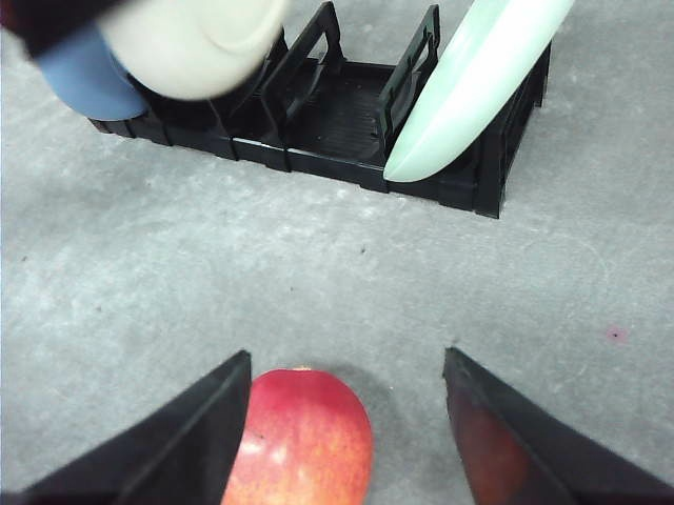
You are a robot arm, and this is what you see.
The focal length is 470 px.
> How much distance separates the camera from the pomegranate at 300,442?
Its depth is about 0.205 m.
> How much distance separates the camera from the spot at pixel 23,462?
Its depth is about 0.312 m.
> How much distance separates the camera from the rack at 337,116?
Its depth is about 0.406 m.
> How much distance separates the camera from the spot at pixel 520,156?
Its depth is about 0.345 m.
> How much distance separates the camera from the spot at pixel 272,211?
Its depth is about 0.376 m.
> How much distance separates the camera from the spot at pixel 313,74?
Its depth is about 0.421 m.
